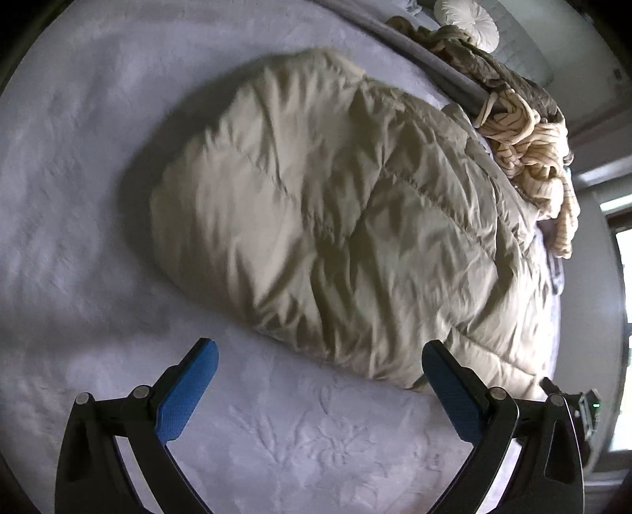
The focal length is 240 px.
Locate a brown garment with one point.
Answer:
(509, 75)

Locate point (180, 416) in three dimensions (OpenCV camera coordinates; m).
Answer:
(-0.049, 0.053, 0.066)

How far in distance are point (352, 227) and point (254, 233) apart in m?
0.051

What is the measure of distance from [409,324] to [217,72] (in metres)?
0.261

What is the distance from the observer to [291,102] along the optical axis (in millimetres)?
124

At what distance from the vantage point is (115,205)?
0.123 m

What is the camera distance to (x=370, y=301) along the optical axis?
11.8 centimetres

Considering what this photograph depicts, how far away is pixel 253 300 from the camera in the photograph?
10.9cm

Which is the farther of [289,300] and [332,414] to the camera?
[332,414]

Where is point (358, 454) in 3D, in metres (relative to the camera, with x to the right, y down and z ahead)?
(0.032, 0.144, 0.148)

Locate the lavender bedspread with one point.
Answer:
[79,197]

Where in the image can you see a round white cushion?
(468, 23)

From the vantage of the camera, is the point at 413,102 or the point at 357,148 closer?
the point at 357,148

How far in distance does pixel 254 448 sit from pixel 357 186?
0.591 feet

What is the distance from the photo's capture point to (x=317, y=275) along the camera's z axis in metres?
0.122

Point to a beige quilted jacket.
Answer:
(355,221)

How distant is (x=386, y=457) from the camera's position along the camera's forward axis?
0.154 m

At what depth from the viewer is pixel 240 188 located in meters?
0.108

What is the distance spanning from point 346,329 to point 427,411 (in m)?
0.155

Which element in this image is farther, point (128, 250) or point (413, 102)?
point (413, 102)

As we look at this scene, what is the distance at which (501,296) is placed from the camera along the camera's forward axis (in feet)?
0.437
